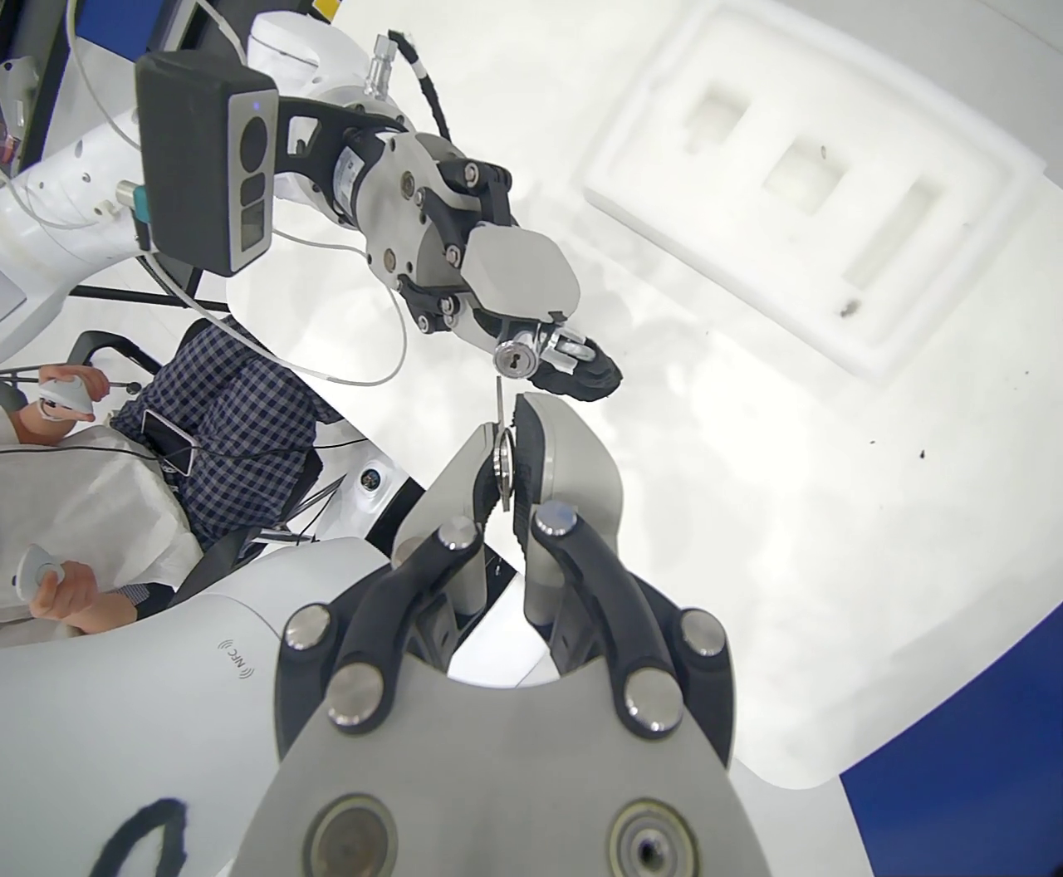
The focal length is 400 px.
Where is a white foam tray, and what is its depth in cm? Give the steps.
Position in the image: (791, 163)
Endpoints: (734, 293), (886, 57)
Apparent span = sqrt((886 - 734)^2 + (293 - 57)^2) = 281 px
Actual span: about 21.8 cm
Depth = focal length * actual span / apparent span = 400 * 21.8 / 281 = 31.0 cm
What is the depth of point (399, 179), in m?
0.186
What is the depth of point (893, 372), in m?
0.332
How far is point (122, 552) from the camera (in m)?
0.650
